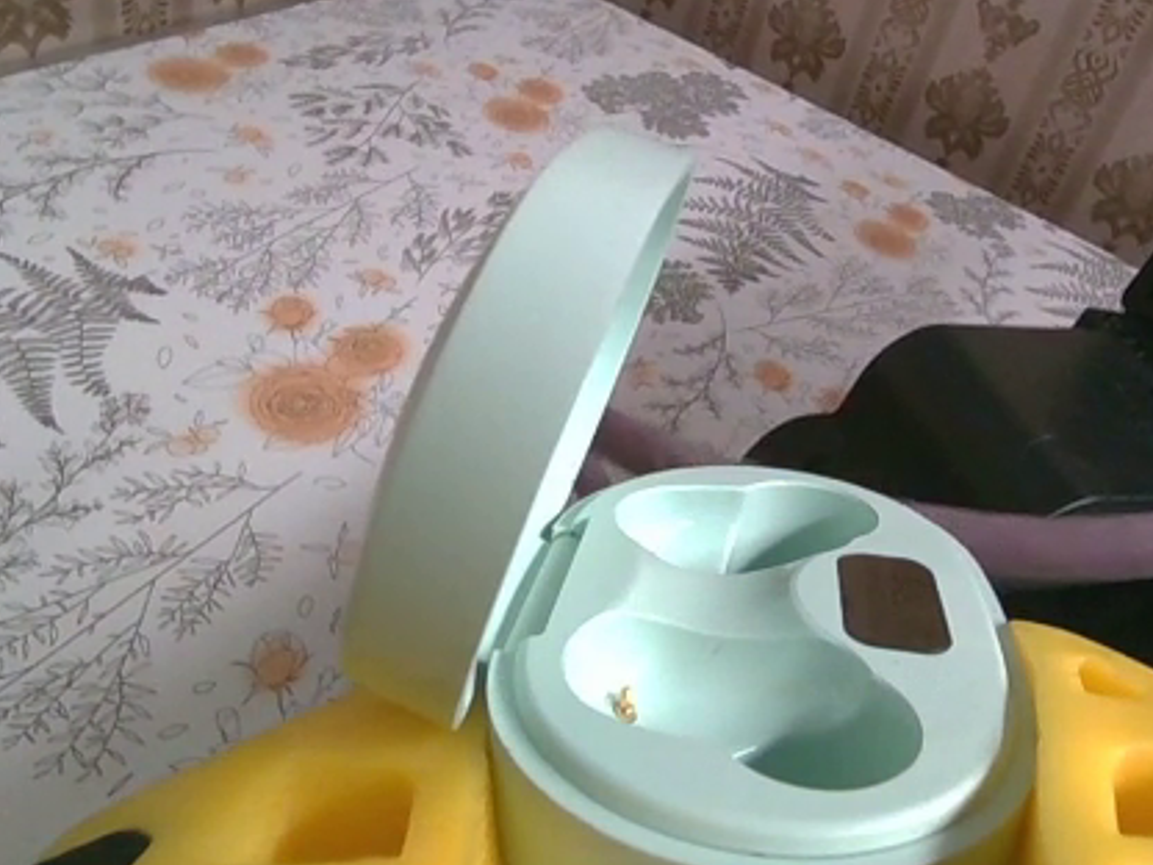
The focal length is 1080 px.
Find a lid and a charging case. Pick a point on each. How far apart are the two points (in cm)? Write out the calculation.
Lid: pixel (508, 400), depth ~ 6.5 cm
Charging case: pixel (760, 705), depth ~ 7.7 cm
Difference across the image ~ 2.8 cm
Depth difference = 7.7 - 6.5 = 1.2 cm
Total distance = sqrt(difference across the image**2 + depth difference**2) = sqrt(2.8**2 + 1.2**2) = 3.0 cm
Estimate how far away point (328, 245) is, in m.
0.510
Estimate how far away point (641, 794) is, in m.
0.063
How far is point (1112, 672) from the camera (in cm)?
7.9
